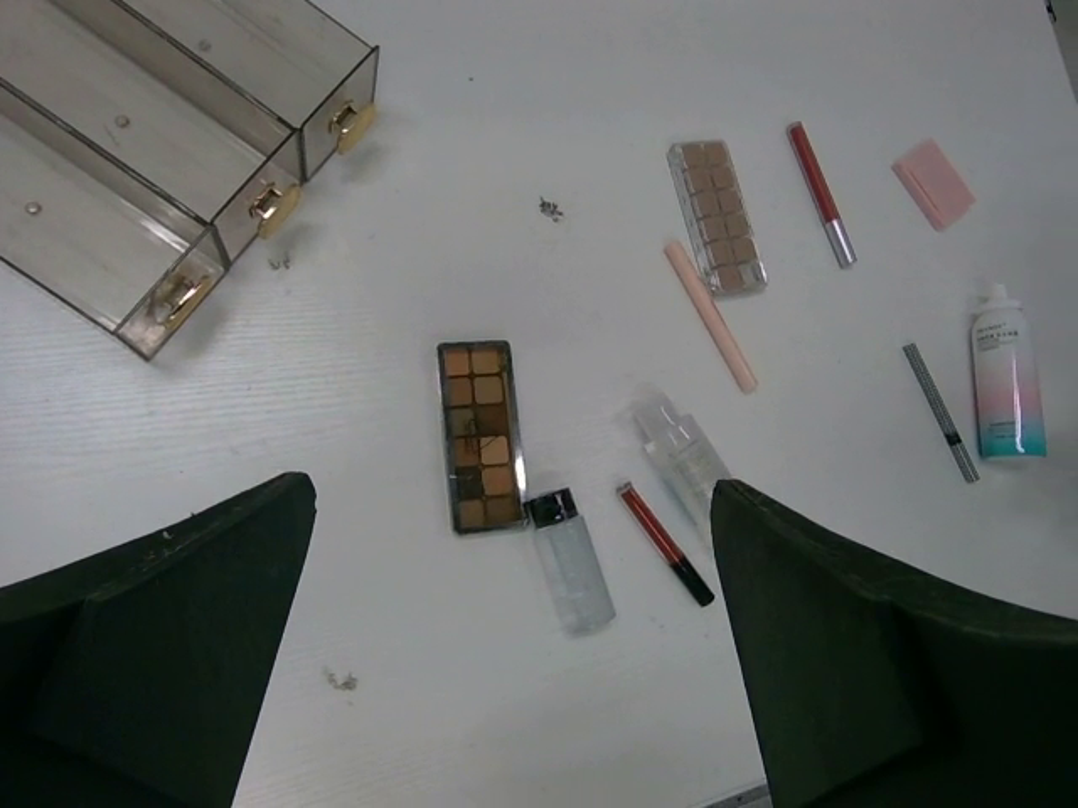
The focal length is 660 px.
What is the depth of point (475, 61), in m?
0.500
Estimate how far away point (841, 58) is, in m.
0.601
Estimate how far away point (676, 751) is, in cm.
44.8
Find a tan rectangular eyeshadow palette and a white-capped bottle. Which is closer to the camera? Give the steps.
Tan rectangular eyeshadow palette: at (484, 463), depth ≈ 44.2 cm
White-capped bottle: at (1004, 362), depth ≈ 54.7 cm
Compare the depths: 44.2 < 54.7
Answer: tan rectangular eyeshadow palette
